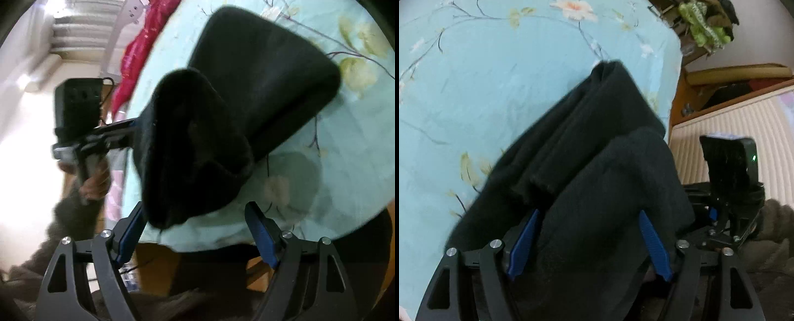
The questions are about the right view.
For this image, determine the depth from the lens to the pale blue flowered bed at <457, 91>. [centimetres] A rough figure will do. 12cm
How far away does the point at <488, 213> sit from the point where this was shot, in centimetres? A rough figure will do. 11cm
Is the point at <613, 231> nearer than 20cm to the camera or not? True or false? true
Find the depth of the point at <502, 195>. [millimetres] 119mm
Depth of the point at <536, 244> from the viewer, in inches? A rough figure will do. 4in
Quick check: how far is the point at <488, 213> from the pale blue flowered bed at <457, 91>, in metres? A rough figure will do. 0.13m
